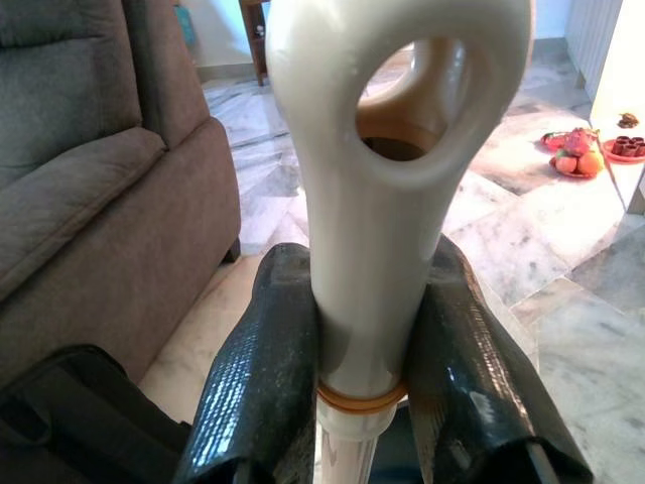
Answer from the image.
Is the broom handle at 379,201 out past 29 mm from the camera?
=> Yes.
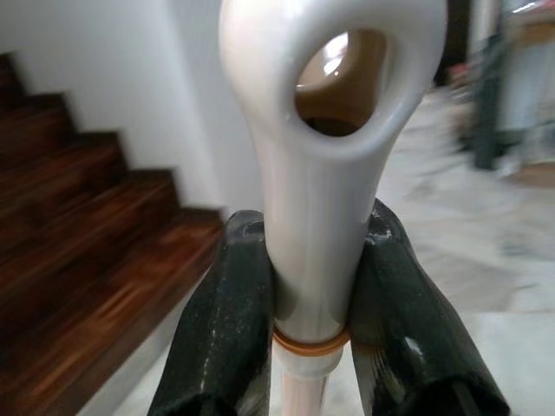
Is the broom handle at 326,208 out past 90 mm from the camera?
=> No.
